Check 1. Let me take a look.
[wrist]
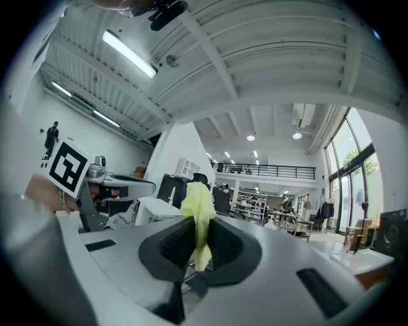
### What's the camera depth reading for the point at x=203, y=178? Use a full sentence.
The point at x=203, y=178 appears at a camera distance of 1.60 m.

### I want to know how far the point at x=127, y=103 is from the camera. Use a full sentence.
From where the picture was taken, the point at x=127, y=103 is about 2.11 m away.

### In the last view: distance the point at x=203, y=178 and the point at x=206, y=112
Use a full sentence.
The vector from the point at x=203, y=178 to the point at x=206, y=112 has a length of 1.28 m.

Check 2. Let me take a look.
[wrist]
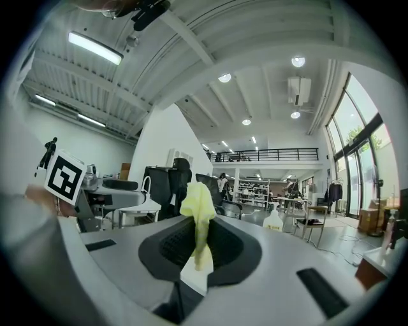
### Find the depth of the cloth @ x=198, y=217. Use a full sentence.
Measured from the camera, the cloth @ x=198, y=217 is 0.09 m away.

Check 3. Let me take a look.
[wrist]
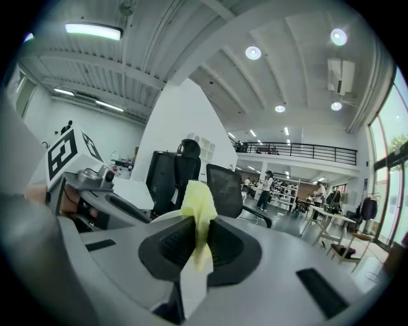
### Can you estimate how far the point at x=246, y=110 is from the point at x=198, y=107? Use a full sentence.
As the crow flies, the point at x=198, y=107 to the point at x=246, y=110 is 4.73 m.

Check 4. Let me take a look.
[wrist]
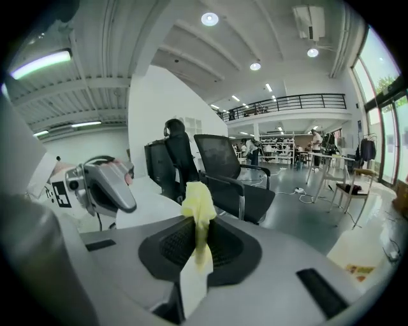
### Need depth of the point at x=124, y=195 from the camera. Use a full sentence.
The point at x=124, y=195 is at a depth of 0.11 m.

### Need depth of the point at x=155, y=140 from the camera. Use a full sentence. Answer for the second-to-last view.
The camera's distance to the point at x=155, y=140 comes out to 1.56 m.

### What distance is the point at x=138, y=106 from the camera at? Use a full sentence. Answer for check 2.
Looking through the camera, the point at x=138, y=106 is about 1.85 m away.

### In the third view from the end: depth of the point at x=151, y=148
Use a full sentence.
From where the picture was taken, the point at x=151, y=148 is about 1.83 m away.

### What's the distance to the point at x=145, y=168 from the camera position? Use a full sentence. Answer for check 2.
The range from the camera to the point at x=145, y=168 is 1.72 m.

